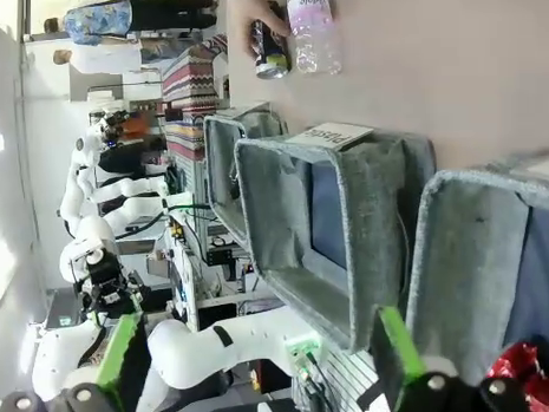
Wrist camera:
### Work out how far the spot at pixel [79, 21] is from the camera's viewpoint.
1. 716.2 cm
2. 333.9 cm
2. 333.9 cm

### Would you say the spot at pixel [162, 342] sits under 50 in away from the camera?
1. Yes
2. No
1. Yes

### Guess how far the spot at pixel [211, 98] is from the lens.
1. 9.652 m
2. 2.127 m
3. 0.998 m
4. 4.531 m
2. 2.127 m

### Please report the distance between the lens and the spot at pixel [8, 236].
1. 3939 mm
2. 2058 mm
1. 3939 mm

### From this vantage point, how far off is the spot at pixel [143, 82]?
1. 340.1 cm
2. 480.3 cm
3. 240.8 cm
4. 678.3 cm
2. 480.3 cm

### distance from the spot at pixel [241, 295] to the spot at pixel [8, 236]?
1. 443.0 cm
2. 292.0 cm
2. 292.0 cm

